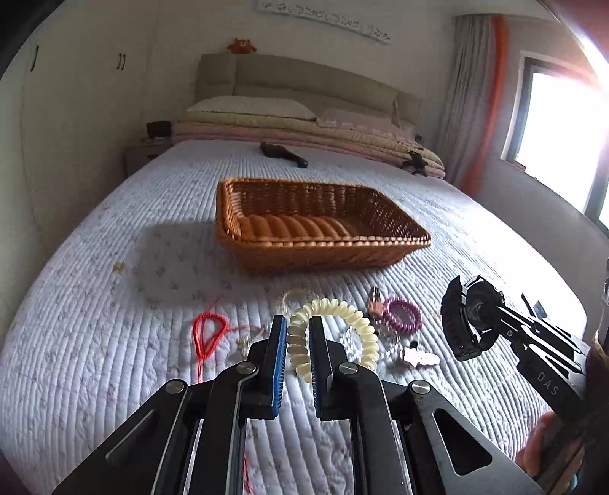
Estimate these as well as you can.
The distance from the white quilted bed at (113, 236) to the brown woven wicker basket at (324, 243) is 314 millimeters.
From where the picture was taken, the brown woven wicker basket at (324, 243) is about 237 millimeters away.
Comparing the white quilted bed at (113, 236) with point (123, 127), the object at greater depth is point (123, 127).
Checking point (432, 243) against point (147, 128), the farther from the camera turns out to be point (147, 128).
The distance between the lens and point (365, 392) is 64 millimeters.
